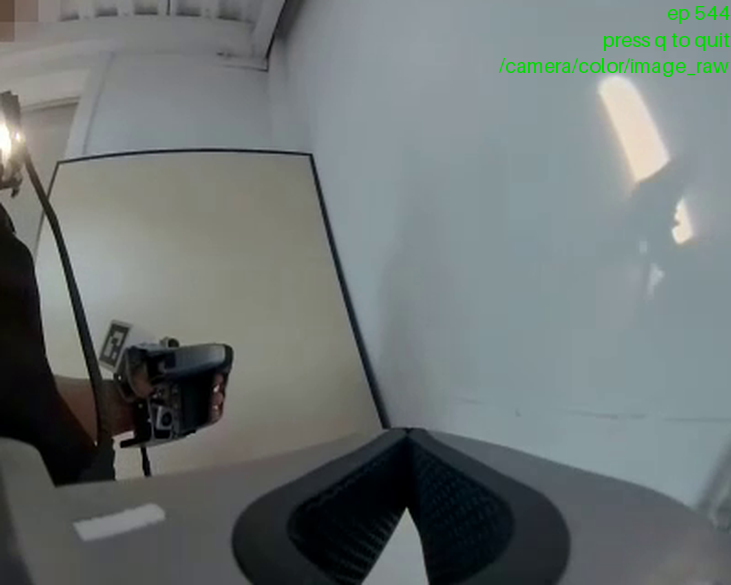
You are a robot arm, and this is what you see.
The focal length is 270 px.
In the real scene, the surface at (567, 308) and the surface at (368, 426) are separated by 63.4 cm, point to point.
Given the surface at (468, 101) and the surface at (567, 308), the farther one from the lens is the surface at (468, 101).
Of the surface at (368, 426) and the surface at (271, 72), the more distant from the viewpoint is the surface at (271, 72).
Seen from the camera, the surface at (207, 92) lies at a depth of 125.1 cm.
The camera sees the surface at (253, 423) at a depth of 65.1 cm.
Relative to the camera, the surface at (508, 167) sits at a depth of 35.9 cm.
